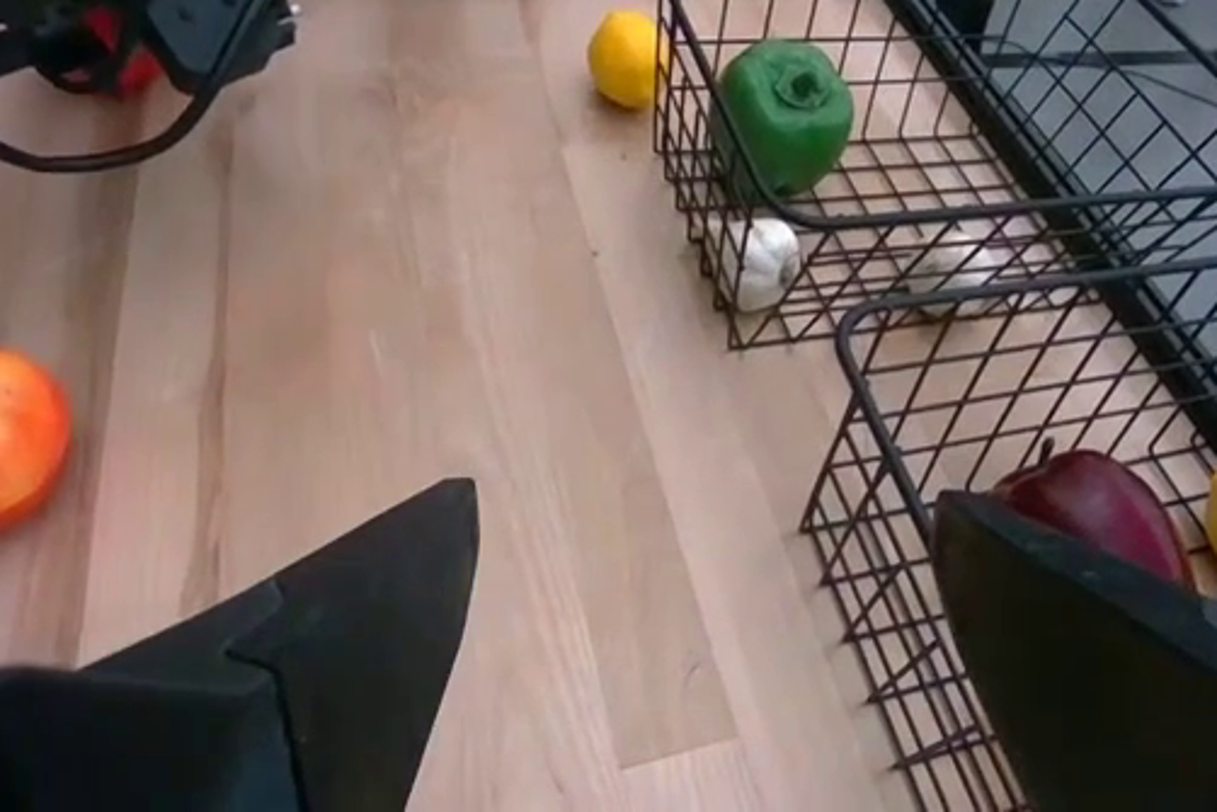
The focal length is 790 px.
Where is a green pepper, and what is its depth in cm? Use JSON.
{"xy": [784, 86], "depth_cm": 42.8}
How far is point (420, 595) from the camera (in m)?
0.083
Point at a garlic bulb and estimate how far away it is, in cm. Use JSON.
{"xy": [762, 262], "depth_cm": 39.8}
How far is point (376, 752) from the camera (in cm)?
7.5
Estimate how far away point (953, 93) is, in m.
0.576
